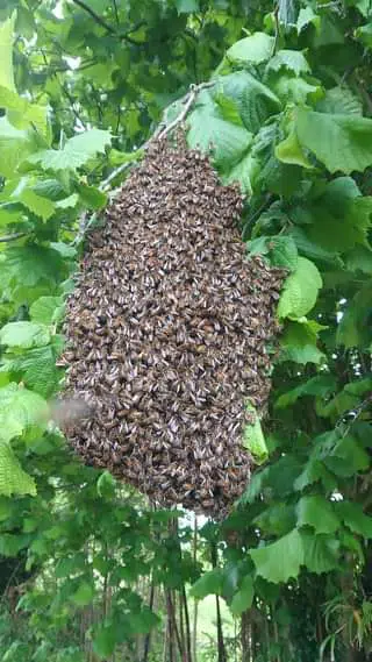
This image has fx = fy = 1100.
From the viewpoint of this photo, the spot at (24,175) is 123.2 centimetres away.
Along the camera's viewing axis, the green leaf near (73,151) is 120.5 centimetres out.
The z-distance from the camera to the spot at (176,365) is 114.6 centimetres.
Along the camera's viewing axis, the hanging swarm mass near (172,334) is 115.2 centimetres out.
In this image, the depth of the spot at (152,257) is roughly 119.4 centimetres.
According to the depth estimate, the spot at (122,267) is 119.7 centimetres from the camera.
